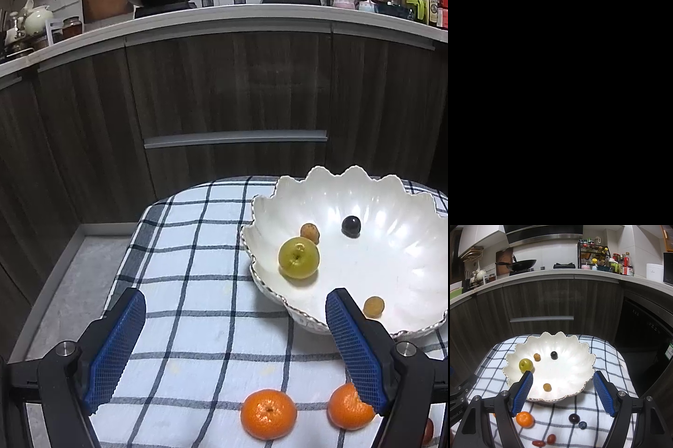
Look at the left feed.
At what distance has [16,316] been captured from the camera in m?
0.703

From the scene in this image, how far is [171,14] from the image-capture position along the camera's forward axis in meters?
0.606

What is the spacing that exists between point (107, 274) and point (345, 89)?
1043mm

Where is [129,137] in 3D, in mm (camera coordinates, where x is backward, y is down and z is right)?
(-877, -282, -314)

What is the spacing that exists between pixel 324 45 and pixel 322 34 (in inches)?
1.29

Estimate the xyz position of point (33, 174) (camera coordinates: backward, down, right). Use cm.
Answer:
(-82.2, -16.7, -66.0)

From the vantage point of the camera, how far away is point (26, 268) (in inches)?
30.77

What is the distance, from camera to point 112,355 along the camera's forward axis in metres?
0.080

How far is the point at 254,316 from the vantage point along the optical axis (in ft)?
0.993

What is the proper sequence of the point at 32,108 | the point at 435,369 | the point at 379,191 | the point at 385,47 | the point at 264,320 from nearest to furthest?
the point at 435,369
the point at 264,320
the point at 379,191
the point at 385,47
the point at 32,108

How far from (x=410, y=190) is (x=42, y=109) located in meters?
1.111

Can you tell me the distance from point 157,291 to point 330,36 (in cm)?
76.8

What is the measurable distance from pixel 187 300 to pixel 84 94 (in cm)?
79.2

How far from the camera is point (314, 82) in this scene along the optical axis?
72.9 cm

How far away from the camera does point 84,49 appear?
2.235 ft

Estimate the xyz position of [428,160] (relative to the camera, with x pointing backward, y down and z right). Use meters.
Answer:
(-0.797, -0.218, 0.712)

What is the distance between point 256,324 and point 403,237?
242 millimetres

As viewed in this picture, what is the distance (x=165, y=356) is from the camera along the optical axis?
0.270m

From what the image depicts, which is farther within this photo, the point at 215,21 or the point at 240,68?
the point at 240,68

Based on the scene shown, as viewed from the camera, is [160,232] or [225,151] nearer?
[160,232]

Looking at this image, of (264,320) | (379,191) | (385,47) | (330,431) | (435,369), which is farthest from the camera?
(385,47)

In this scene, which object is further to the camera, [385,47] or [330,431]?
[385,47]

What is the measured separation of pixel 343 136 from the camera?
2.709ft
